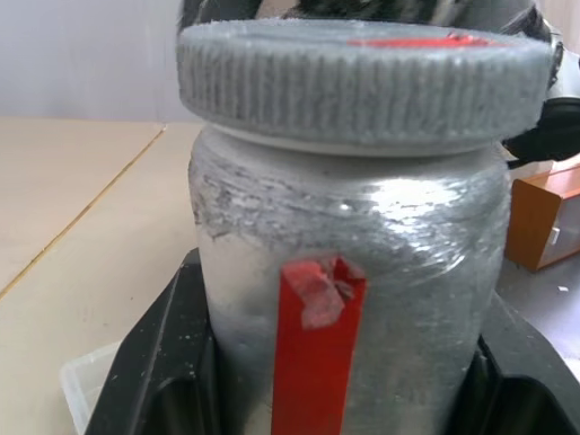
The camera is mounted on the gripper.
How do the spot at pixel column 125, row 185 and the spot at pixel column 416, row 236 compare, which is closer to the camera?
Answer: The spot at pixel column 416, row 236 is closer to the camera.
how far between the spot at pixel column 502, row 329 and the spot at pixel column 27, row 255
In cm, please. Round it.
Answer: I'd say 41 cm.
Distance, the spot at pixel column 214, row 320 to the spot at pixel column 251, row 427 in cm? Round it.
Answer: Estimated: 2 cm.
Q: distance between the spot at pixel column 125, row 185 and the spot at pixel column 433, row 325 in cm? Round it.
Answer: That's roughly 50 cm.
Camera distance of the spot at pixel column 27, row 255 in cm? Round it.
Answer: Roughly 38 cm from the viewpoint.
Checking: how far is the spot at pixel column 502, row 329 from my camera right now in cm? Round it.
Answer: Around 7 cm.
